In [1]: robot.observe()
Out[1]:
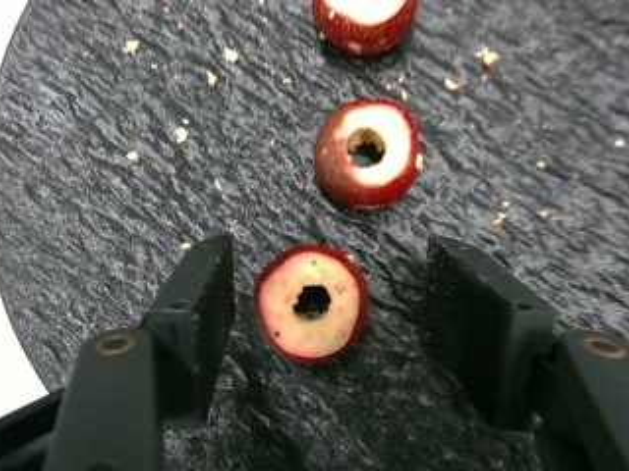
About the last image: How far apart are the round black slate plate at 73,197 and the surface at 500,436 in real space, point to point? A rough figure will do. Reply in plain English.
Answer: Straight-line distance, the round black slate plate at 73,197 to the surface at 500,436: 139 mm.
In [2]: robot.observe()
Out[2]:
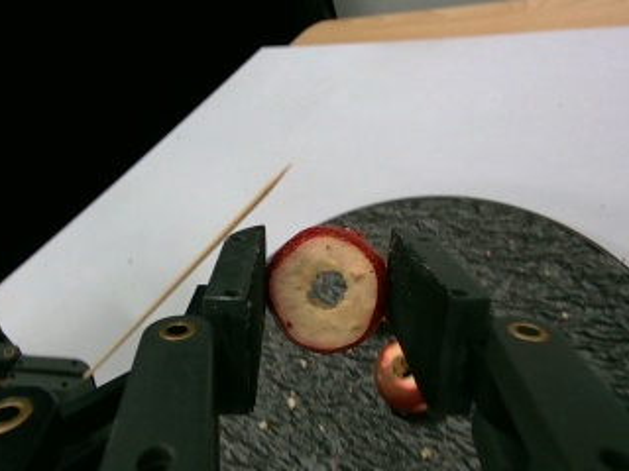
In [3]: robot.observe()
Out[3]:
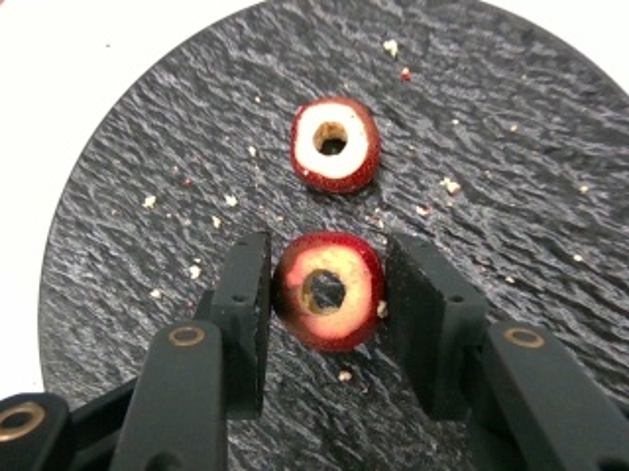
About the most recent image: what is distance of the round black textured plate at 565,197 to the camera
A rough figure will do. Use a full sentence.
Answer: The estimated depth of the round black textured plate at 565,197 from the camera is 130 mm.
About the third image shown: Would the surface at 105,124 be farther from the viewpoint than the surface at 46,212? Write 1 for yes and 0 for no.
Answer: 0
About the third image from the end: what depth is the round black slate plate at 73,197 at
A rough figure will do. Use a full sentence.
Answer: The camera's distance to the round black slate plate at 73,197 comes out to 129 mm.
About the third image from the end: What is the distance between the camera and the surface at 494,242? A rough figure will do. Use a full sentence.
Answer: The picture puts the surface at 494,242 at a depth of 121 mm.
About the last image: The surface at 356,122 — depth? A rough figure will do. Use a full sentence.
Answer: The range from the camera to the surface at 356,122 is 131 mm.
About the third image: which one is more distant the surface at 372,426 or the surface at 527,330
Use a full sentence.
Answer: In terms of distance to the camera, between the surface at 372,426 and the surface at 527,330 the larger belongs to the surface at 372,426.
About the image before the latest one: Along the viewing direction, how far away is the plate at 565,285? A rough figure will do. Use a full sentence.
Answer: From where the picture was taken, the plate at 565,285 is about 181 mm away.
